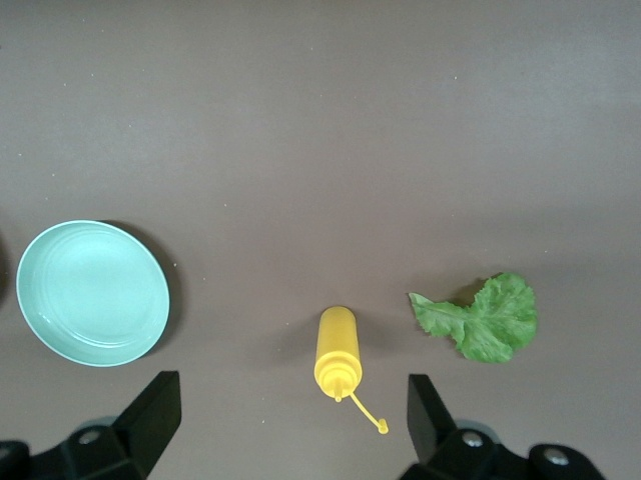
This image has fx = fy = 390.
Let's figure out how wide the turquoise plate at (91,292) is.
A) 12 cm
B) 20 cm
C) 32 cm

B) 20 cm

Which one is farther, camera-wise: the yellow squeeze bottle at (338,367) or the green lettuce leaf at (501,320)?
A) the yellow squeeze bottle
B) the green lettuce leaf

B) the green lettuce leaf

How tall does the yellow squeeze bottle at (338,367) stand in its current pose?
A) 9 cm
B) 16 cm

B) 16 cm

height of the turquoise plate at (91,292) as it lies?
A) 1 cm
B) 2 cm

B) 2 cm

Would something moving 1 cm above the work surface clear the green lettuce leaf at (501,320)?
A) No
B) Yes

A) No

